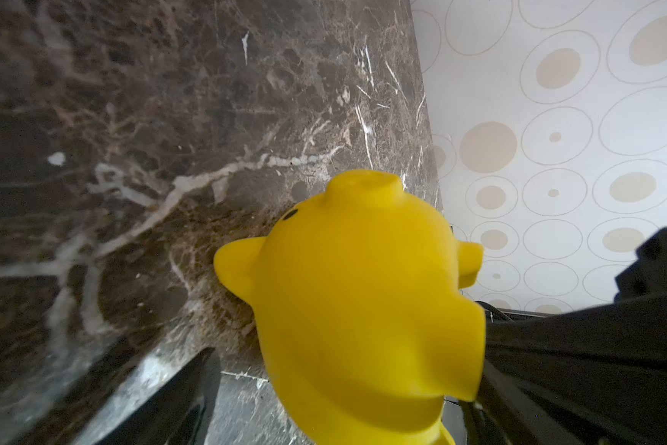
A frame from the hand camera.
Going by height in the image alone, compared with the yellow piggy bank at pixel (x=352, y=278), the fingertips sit lower.
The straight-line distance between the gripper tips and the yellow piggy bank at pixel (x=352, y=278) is 3.5 cm.
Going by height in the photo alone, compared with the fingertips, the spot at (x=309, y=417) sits lower.
